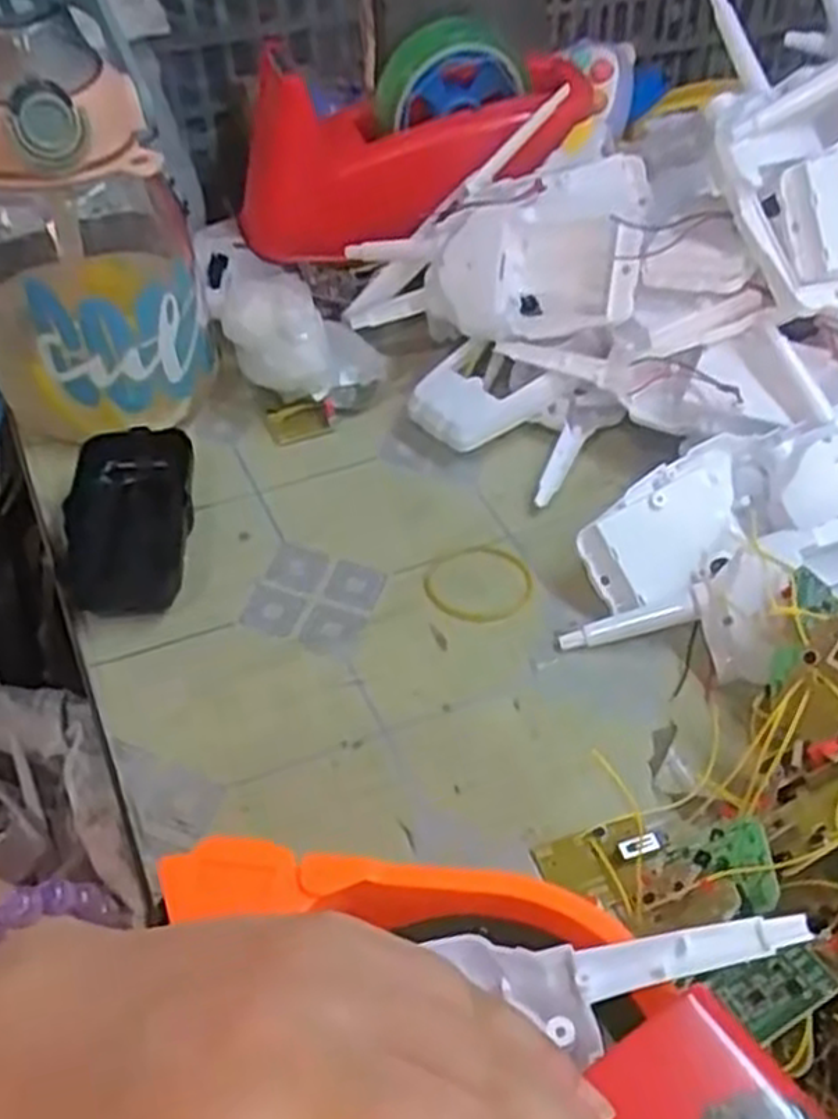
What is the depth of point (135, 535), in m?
0.435
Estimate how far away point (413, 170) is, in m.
0.500
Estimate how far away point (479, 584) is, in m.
0.438
